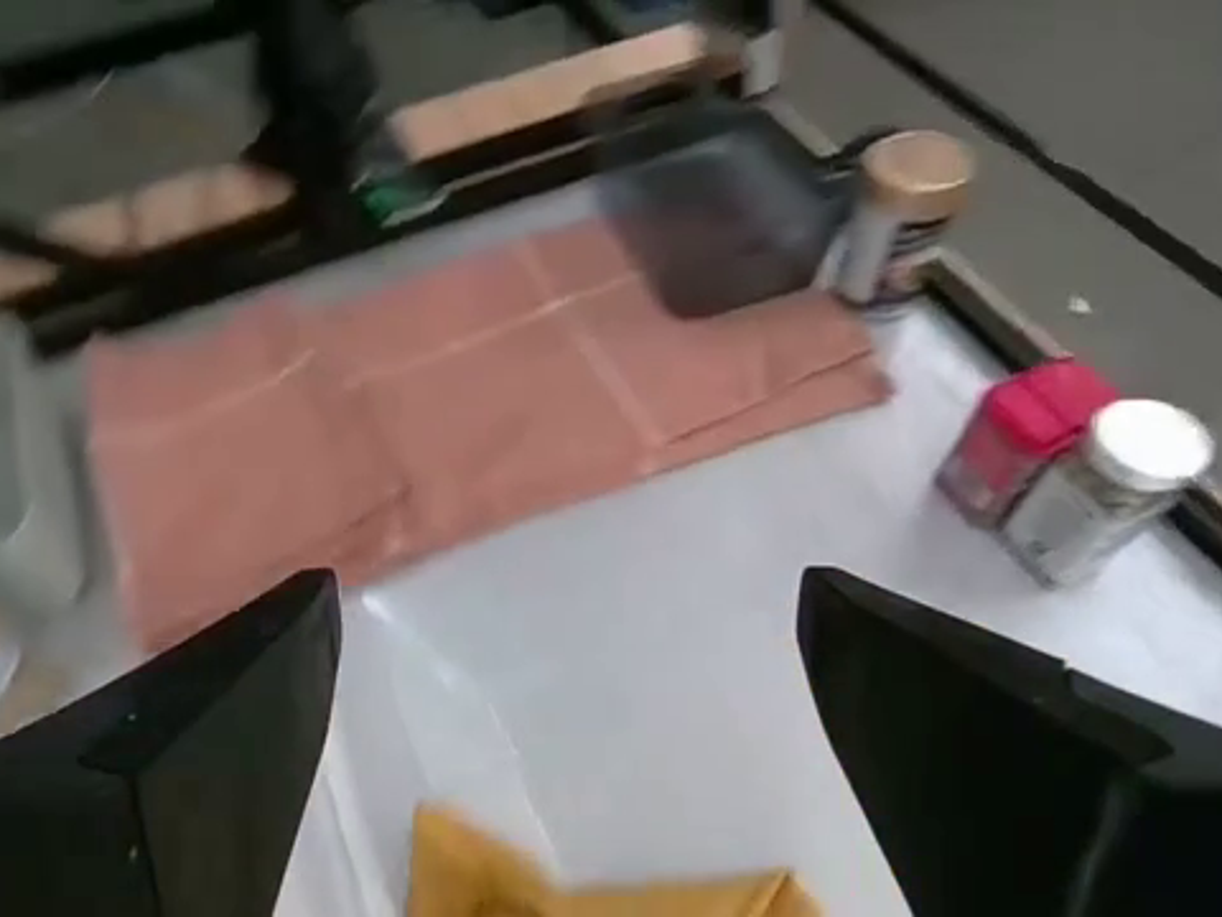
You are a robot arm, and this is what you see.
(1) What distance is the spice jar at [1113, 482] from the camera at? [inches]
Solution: Around 15.2 inches.
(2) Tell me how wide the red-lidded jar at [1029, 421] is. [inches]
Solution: Around 1.8 inches.
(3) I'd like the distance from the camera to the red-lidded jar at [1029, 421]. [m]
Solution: Around 0.422 meters.
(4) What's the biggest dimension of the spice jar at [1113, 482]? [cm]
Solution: Around 11.0 centimeters.
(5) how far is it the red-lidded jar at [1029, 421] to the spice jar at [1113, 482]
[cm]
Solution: Around 5.0 centimeters.
